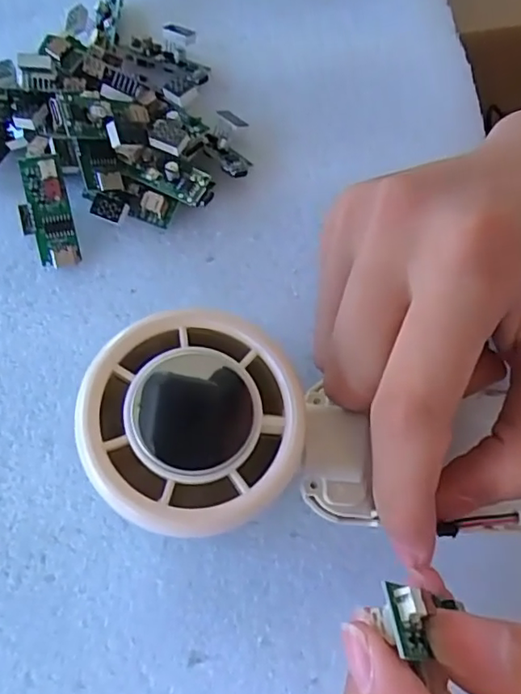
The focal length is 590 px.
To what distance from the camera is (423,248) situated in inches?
5.69

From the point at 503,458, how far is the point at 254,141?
15.0cm

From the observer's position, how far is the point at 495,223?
0.137 m

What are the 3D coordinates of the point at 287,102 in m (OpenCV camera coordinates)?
(0.011, -0.099, 0.240)

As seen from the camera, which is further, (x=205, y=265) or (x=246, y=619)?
(x=205, y=265)

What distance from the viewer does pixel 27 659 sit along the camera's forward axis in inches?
6.72

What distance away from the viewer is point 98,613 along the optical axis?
0.576 ft

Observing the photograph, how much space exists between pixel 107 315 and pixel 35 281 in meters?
0.031

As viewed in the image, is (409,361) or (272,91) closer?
(409,361)

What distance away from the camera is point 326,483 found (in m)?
0.162

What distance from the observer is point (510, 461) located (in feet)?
0.502

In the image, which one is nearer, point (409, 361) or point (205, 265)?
point (409, 361)

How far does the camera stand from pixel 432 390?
0.449 ft

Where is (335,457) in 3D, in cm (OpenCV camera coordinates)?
(2.0, 3.0, 16.0)

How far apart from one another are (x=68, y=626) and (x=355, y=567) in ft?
0.287

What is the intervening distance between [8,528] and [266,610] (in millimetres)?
85

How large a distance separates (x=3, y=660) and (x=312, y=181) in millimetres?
190

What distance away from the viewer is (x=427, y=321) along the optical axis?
13.8 centimetres

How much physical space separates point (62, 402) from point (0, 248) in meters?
0.068

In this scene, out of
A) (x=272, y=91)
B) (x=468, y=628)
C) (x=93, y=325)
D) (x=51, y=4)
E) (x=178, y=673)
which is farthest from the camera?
(x=51, y=4)

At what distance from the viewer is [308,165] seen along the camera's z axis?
9.06 inches

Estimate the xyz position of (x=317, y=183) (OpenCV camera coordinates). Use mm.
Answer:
(22, -63, 227)

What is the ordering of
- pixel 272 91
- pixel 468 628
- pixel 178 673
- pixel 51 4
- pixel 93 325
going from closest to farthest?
pixel 468 628 → pixel 178 673 → pixel 93 325 → pixel 272 91 → pixel 51 4
